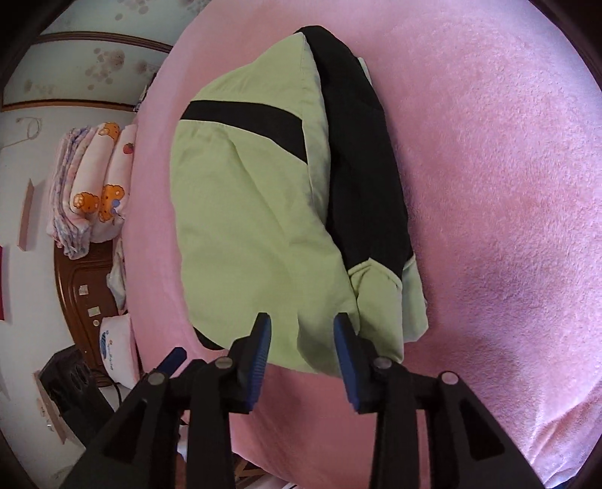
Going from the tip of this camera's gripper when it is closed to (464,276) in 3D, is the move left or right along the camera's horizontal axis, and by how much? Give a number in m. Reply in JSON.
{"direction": "right", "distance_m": 0.122}

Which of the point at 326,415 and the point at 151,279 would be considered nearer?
the point at 326,415

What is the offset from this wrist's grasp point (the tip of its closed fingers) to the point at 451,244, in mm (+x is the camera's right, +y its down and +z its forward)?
(113, -48, 20)

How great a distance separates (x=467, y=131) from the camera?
12.7 centimetres

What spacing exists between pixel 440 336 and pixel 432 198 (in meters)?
0.111

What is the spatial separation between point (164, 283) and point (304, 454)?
51.7 cm

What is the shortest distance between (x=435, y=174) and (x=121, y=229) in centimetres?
150.8

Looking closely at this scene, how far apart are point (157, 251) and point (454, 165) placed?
0.683 metres

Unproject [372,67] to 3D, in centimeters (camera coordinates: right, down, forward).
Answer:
(7.2, -19.6, 16.8)

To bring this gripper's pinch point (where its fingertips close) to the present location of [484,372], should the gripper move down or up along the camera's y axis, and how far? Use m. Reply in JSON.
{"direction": "down", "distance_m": 0.057}

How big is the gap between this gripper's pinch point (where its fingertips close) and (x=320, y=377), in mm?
149

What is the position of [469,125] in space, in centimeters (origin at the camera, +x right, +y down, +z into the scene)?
(13.5, -10.7, 12.5)

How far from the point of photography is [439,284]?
0.514 ft

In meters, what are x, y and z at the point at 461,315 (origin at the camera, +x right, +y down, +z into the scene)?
(0.125, 0.044, 0.146)

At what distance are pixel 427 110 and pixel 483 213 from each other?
0.097 meters

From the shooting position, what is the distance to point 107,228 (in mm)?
1021

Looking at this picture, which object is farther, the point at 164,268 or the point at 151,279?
the point at 151,279

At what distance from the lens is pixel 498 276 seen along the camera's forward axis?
125mm

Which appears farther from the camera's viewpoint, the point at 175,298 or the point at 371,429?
the point at 175,298

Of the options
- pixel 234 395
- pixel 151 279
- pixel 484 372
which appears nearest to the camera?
pixel 234 395

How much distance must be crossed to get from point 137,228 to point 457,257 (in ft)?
3.255

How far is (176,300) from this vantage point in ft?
1.609

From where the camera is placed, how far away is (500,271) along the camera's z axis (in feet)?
0.408

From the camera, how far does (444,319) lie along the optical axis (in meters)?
0.154

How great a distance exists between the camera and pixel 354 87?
0.549 ft

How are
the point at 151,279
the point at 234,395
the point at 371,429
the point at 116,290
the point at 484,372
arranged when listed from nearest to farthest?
the point at 234,395 → the point at 484,372 → the point at 371,429 → the point at 151,279 → the point at 116,290

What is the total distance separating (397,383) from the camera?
0.065 meters
